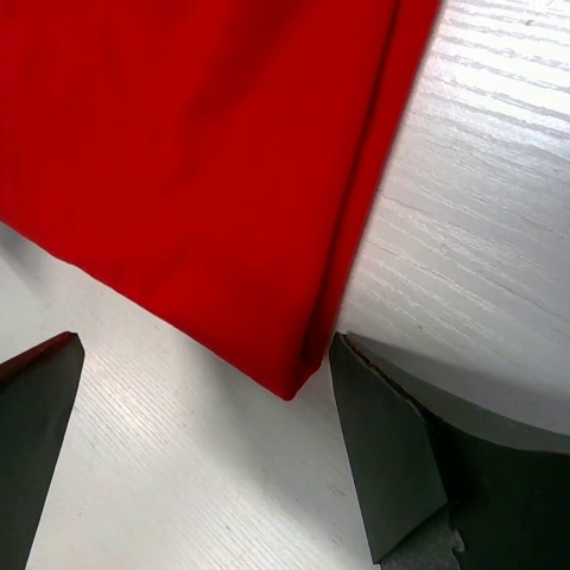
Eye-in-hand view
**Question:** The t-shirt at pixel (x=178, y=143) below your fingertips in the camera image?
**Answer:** no

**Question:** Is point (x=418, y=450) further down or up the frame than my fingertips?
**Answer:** down

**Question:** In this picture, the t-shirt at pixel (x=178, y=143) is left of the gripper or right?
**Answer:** left

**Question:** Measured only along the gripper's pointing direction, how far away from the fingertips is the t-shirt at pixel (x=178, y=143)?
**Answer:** 2.7 inches

